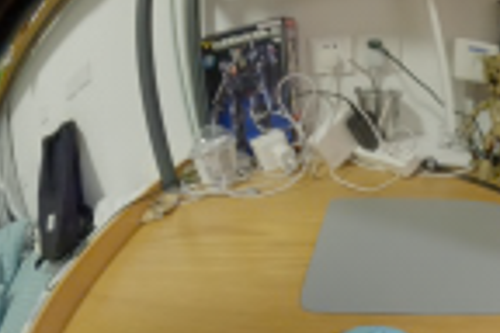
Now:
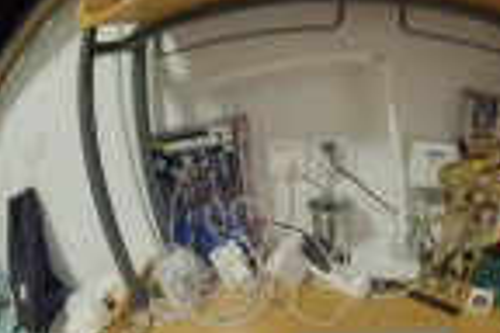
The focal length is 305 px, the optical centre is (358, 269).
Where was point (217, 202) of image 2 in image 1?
[262, 91]
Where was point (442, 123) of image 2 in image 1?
[482, 27]
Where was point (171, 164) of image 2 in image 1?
[220, 59]
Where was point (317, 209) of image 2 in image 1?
[363, 93]
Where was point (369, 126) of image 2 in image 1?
[413, 26]
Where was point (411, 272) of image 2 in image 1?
[461, 159]
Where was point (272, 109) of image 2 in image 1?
[319, 13]
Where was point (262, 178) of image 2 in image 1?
[308, 75]
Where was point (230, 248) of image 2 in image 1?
[272, 134]
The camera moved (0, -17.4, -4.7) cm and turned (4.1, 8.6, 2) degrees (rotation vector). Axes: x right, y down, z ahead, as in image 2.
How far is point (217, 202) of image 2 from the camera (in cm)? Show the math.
Same point in image 1: (262, 91)
Lens distortion: too large to triangulate
Depth by eye ≈ 52.9 cm
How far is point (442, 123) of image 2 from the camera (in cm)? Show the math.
Same point in image 1: (482, 27)
Lens distortion: too large to triangulate
Depth by eye ≈ 53.2 cm
